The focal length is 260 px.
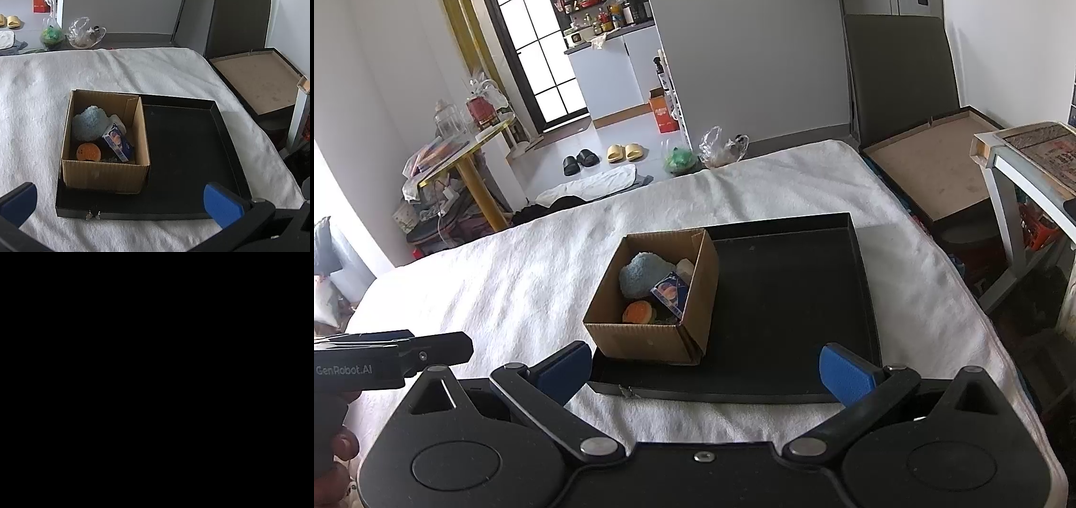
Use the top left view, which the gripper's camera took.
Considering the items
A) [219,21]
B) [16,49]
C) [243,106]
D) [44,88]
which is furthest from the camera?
[16,49]

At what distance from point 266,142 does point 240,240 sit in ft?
2.230

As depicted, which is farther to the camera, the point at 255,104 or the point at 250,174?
the point at 255,104

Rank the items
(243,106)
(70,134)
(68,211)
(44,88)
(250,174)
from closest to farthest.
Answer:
(68,211), (70,134), (250,174), (44,88), (243,106)

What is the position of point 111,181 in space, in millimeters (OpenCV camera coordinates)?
(-75, 97, 432)

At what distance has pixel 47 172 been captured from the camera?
0.469 m

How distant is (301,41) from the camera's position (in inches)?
38.88

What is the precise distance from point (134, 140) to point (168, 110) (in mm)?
172

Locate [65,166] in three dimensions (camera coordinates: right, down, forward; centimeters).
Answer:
(-14.6, 6.7, 39.6)

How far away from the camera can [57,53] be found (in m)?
0.779

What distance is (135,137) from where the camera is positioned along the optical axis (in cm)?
55.7

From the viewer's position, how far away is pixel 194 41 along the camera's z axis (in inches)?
69.73

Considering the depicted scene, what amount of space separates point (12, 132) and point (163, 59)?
1.887 feet

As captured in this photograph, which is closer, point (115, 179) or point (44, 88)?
point (115, 179)

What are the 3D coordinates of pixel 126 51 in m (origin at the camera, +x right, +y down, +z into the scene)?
(-0.099, -0.265, 0.878)

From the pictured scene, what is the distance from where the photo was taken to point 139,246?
1.379ft

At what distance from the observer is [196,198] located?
516 mm

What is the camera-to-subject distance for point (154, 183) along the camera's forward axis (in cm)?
51.7

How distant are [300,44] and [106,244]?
112.4 cm

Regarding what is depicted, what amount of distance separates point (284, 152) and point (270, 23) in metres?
0.649

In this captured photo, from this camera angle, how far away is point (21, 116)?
564mm

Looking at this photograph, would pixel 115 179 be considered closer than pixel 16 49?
Yes

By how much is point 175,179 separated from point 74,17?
1.451 meters
